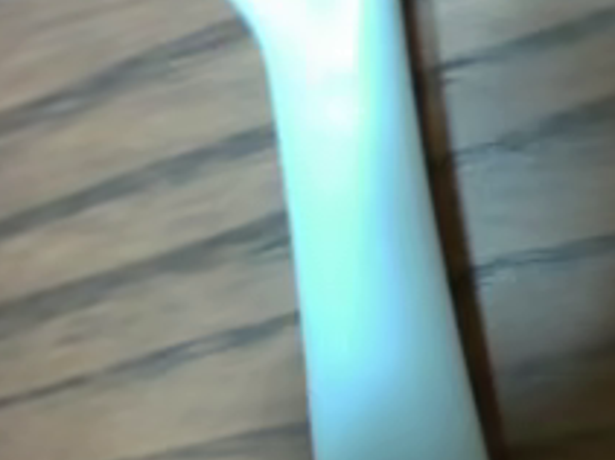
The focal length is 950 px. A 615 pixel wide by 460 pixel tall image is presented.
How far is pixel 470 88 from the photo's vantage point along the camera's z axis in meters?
0.087

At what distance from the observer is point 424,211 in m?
0.088

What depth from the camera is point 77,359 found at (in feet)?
0.348

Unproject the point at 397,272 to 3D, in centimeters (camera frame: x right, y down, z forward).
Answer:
(0.8, 0.4, 8.7)

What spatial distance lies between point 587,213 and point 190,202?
0.128 ft

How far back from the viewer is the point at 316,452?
0.095 metres

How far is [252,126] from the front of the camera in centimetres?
9.5

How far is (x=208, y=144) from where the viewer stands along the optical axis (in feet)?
0.318

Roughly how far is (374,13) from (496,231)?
0.023 metres

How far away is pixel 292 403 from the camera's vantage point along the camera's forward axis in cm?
9.9

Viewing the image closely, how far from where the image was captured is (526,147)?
0.283ft

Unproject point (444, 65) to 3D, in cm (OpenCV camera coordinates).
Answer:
(1.3, -1.5, 8.8)

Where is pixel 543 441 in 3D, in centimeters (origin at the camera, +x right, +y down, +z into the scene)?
(2.3, 2.1, 9.0)

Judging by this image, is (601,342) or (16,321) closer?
(601,342)

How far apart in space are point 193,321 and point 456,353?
0.028 metres

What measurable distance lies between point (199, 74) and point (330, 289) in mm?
24

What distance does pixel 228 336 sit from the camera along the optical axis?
100 mm

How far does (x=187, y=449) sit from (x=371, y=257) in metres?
0.032

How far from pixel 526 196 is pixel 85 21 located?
45mm

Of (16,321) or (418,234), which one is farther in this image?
(16,321)
